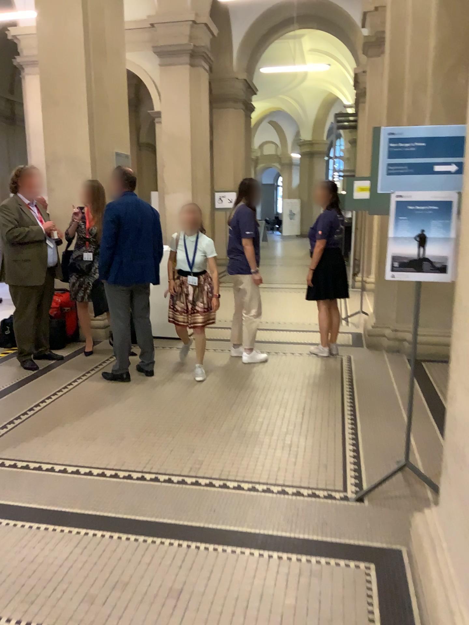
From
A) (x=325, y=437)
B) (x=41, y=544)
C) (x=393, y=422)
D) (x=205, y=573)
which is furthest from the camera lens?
(x=393, y=422)

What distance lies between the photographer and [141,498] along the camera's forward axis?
2.63 m

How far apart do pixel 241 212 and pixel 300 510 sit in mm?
2847

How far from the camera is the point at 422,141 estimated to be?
7.79ft

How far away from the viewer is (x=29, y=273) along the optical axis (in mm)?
4617

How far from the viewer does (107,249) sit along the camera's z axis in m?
4.21

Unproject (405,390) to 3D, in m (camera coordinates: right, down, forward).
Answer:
(1.38, 0.68, 4.16)

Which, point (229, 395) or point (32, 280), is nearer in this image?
point (229, 395)

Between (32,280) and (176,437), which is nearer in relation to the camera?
(176,437)

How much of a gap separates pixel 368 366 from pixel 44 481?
301 centimetres

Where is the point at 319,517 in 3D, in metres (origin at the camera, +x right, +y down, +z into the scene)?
(0.41, 1.00, 2.45)

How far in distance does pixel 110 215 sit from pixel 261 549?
113 inches

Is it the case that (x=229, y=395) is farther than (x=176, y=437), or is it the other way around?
(x=229, y=395)

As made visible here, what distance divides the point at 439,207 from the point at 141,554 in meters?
2.03

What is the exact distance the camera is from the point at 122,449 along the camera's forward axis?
3154mm

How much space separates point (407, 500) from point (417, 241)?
128cm

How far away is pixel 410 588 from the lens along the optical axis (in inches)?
80.2

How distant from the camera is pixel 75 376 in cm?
453

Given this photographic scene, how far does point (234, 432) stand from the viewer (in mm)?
3410

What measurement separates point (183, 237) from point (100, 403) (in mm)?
1554

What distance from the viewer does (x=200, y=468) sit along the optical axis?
293 cm

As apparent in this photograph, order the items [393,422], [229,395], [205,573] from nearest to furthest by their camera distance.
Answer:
[205,573] < [393,422] < [229,395]

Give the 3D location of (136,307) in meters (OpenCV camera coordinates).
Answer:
(-0.84, 0.02, 4.50)
